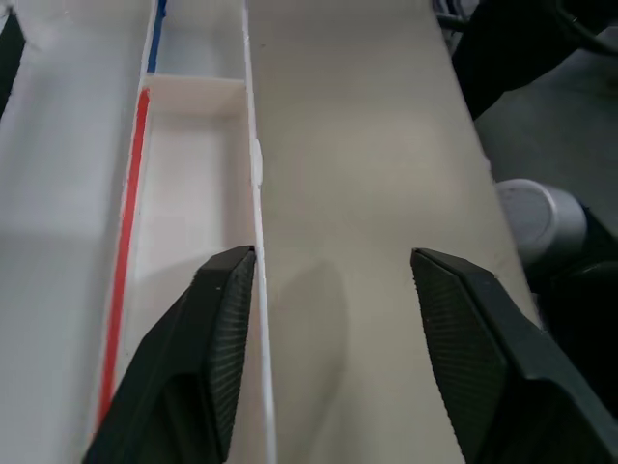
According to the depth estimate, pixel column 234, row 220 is 12.7 cm from the camera.
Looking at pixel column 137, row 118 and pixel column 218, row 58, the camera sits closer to pixel column 137, row 118.
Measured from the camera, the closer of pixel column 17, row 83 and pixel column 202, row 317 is pixel column 202, row 317.
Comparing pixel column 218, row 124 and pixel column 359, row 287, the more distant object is pixel column 218, row 124.
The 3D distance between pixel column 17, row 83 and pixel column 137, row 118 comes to 5.0 cm.
